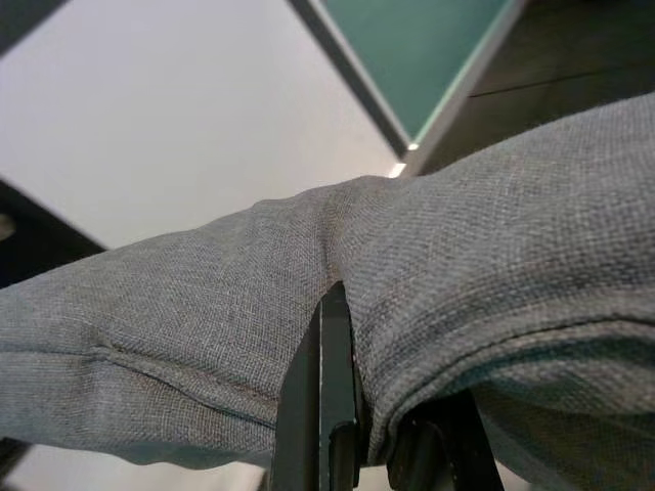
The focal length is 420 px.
* **further back: the pillow seen at (491, 224) or the spot at pixel (114, 352):** The spot at pixel (114, 352)
* **the spot at pixel (610, 285) depth value:** 5.7 cm
* **estimated depth of the spot at pixel (510, 168):** 7.3 cm
* **the spot at pixel (356, 389) depth:** 7.0 cm
* **the spot at pixel (486, 288) distance from viewpoint:** 6.1 cm
* **the pillow seen at (491, 224) to the spot at pixel (114, 352) dist:** 10.5 cm
* **depth at the spot at pixel (639, 107):** 7.2 cm
* **lens-to-spot at pixel (472, 441) distance:** 6.2 cm
